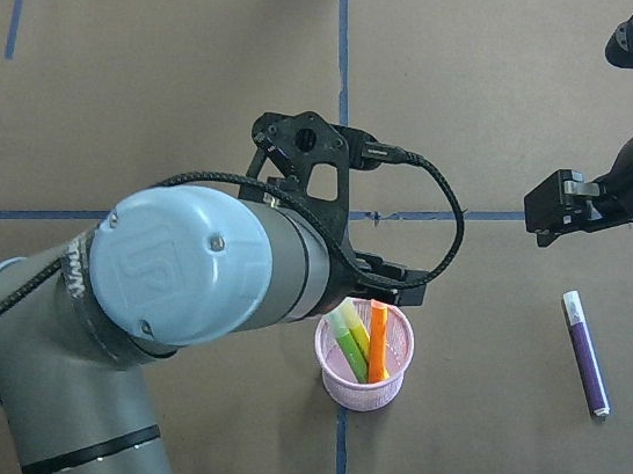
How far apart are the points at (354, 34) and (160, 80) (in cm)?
23.9
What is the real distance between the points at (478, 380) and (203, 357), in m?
0.28
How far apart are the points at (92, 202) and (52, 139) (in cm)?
9.8
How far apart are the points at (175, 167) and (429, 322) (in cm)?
33.9
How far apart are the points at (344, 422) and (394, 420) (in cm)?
5.0
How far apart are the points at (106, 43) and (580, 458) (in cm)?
72.3
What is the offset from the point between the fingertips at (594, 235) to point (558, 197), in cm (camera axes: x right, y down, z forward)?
-5.4, -1.7, -10.4
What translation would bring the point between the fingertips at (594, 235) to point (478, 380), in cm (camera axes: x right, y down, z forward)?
-7.1, 13.2, 16.8
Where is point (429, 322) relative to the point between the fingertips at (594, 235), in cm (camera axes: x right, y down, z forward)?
-11.8, 7.3, 19.3
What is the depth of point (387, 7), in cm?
99.8
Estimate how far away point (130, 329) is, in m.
0.39
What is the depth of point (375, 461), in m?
0.80
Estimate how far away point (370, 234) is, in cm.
88.8
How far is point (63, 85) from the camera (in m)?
0.95
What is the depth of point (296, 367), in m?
0.83
